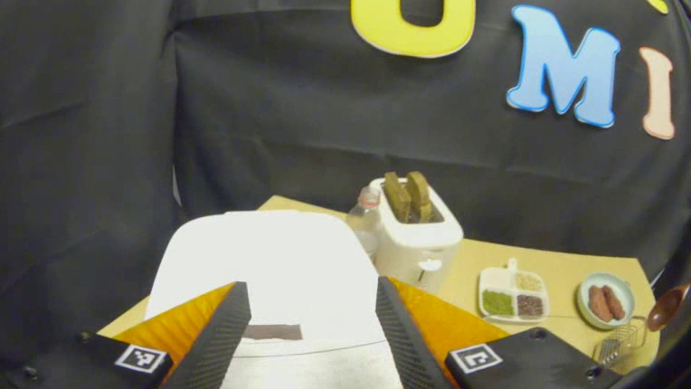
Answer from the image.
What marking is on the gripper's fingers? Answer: They have square black-and-white tags that look like printed codes.
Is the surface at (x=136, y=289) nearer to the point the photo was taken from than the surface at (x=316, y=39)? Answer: no
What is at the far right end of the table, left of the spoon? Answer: It is a round, pale bowl holding reddish-brown pieces of food.
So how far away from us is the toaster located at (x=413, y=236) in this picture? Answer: 44.2 cm
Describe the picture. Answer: A two-fingered gripper faces a table with a large white object, a toaster holding bread, a bottle, a divided dish and a bowl of food, in front of a black cloth with colorful letters.
